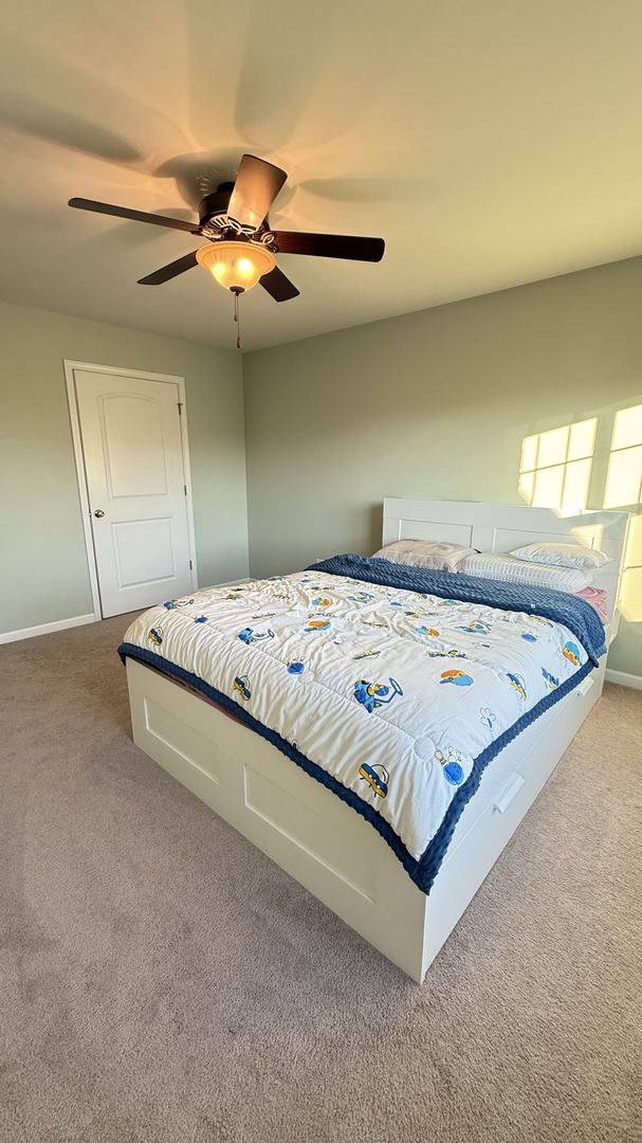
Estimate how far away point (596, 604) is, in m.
2.71
